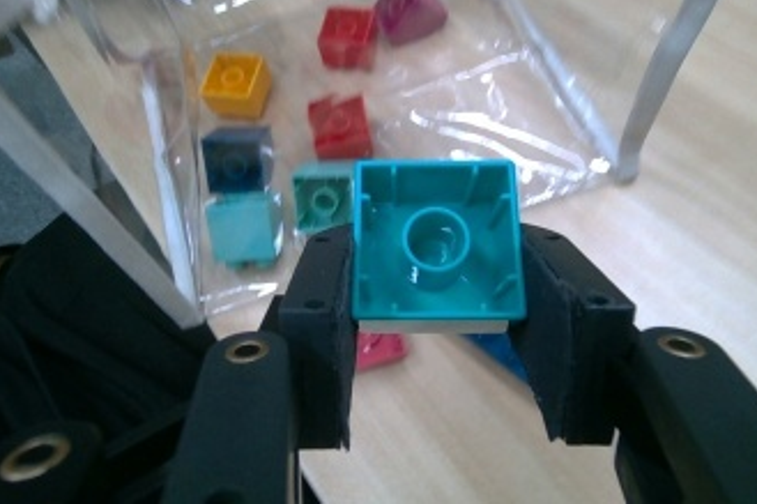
the red toy brick @ column 339, row 118 measured width: 3 cm.
foreground pick, the red toy brick @ column 339, row 118 vs the teal toy brick @ column 422, row 189: The teal toy brick.
